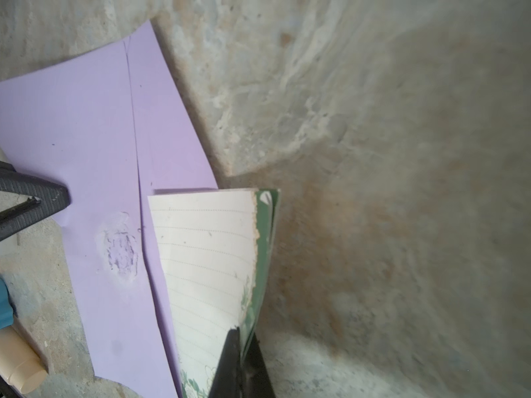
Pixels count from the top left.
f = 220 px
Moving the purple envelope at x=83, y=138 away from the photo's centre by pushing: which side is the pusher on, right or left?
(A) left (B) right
B
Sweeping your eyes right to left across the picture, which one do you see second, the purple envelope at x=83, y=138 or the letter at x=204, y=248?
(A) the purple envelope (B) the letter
A
